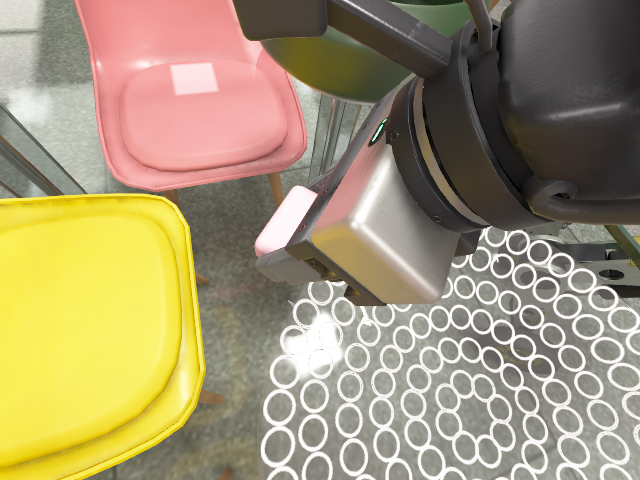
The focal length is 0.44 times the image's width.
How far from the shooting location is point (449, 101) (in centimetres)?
8.0

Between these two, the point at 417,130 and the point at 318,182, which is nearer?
the point at 417,130

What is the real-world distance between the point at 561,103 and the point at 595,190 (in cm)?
2.7

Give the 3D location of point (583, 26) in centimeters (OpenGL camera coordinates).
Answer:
(6.2, 5.0, -6.9)

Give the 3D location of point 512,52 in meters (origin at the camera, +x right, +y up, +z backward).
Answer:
(0.049, 0.048, -0.076)

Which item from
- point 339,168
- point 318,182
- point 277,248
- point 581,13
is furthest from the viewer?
point 318,182

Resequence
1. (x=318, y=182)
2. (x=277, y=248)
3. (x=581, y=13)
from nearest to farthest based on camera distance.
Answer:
1. (x=581, y=13)
2. (x=277, y=248)
3. (x=318, y=182)

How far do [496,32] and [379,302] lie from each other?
9.7 cm

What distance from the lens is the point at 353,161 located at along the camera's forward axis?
12.7 cm

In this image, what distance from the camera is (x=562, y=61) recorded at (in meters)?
0.068

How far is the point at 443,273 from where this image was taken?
10.5cm

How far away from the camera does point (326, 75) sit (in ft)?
0.961

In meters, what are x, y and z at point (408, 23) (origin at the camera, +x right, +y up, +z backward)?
(0.024, 0.059, -0.080)

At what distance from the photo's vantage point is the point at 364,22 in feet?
0.252

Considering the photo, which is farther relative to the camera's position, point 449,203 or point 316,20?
point 449,203

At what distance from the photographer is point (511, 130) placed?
0.071 m

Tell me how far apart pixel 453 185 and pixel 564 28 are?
4.4 centimetres

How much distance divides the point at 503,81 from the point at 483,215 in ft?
0.119

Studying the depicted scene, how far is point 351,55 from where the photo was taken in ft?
0.885

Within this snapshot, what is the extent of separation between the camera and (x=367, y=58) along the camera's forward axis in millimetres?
270

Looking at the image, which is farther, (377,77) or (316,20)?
(377,77)

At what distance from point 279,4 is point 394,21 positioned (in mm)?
30

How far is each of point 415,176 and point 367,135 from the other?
0.052 metres
